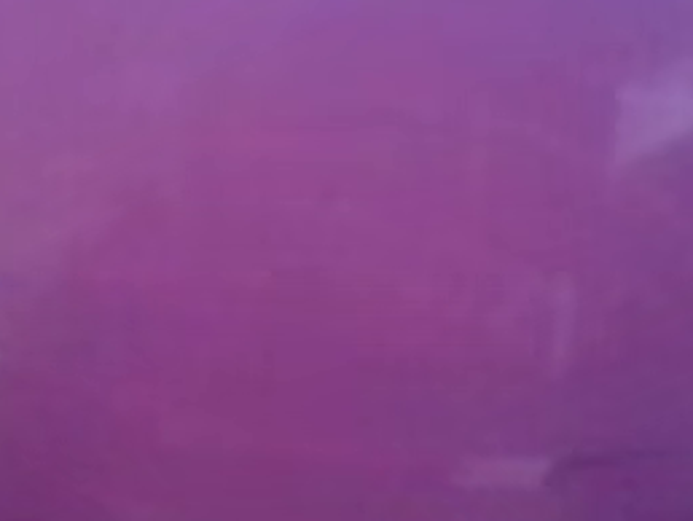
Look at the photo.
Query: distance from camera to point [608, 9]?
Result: About 5.2 cm
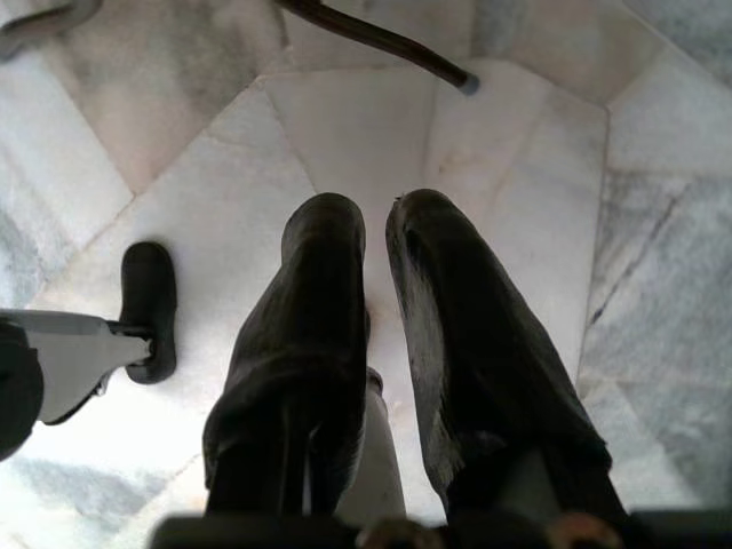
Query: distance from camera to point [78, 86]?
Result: About 62.0 cm
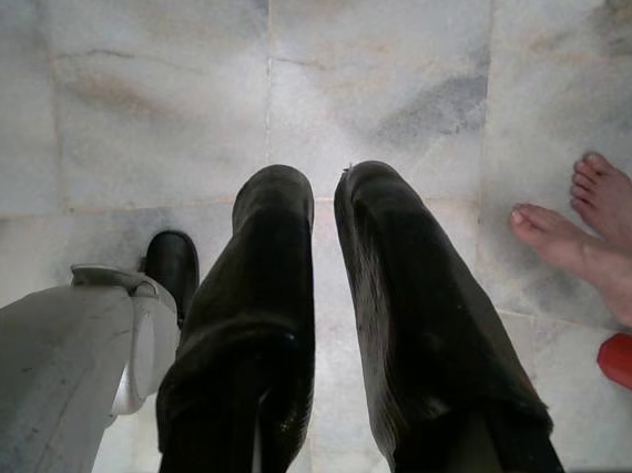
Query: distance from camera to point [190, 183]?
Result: About 62.5 cm
